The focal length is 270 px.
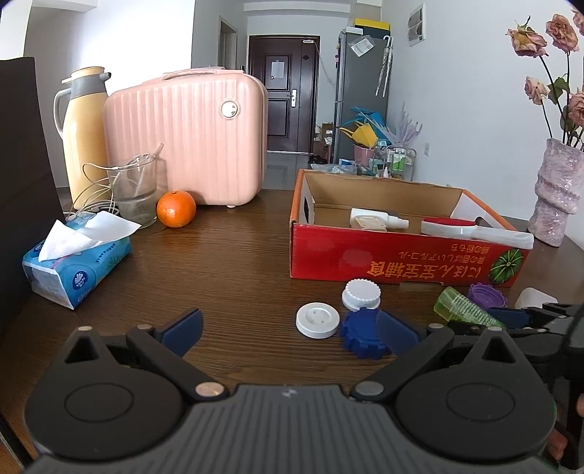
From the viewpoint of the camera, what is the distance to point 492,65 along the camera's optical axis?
78.0 cm

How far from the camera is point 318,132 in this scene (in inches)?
164.96

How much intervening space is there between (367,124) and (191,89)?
7.771 ft

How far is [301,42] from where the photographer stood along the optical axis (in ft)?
11.714

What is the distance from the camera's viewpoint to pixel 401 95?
2.098 m

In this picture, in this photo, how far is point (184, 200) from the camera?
0.396 m

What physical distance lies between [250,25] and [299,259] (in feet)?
15.847

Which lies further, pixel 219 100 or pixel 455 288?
pixel 219 100

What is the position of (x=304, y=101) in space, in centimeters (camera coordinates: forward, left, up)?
(410.9, -23.7, 235.6)

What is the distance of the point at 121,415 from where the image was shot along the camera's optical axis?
42 mm

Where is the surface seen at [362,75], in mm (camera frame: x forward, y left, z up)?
(2425, -760, 1777)

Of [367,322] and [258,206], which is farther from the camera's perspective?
[258,206]

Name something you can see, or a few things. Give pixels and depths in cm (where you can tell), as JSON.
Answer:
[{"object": "green bottle", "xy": [462, 308], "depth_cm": 22.6}, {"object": "pink case", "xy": [190, 135], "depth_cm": 39.9}, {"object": "glass", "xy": [137, 195]}, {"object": "tissue pack", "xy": [73, 261], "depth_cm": 22.9}, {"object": "blue cap", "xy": [360, 337], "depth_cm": 21.4}, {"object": "thermos", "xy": [86, 131], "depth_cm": 40.0}]

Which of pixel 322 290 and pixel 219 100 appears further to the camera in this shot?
pixel 219 100

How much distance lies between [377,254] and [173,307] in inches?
8.63

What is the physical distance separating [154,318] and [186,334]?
6.15 inches

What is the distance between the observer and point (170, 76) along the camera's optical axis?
0.422 meters

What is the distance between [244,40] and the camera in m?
3.448
